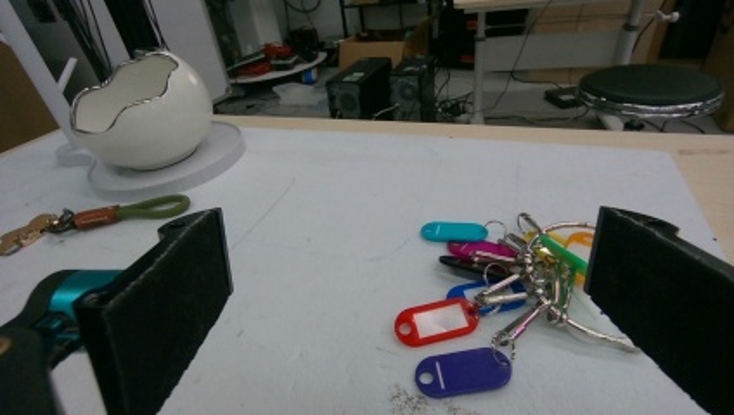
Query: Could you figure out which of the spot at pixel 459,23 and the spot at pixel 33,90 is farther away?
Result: the spot at pixel 459,23
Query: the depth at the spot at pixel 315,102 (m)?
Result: 2.47 metres
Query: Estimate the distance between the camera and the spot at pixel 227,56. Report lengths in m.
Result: 2.75 metres
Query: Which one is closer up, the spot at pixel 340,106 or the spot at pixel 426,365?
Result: the spot at pixel 426,365
